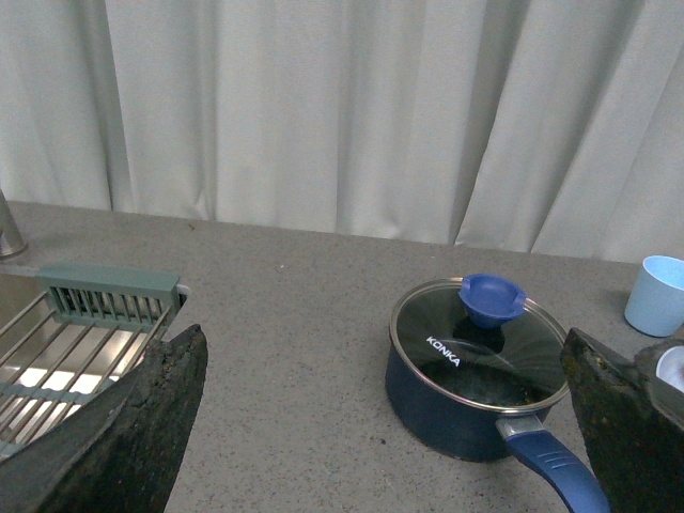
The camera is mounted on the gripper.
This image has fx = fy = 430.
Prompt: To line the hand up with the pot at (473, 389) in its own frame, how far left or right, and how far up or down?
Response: 97 mm right, 194 mm down

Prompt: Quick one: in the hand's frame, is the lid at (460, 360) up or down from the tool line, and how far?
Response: 190 mm down

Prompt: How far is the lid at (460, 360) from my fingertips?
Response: 289 mm

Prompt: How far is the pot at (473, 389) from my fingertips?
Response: 274 mm

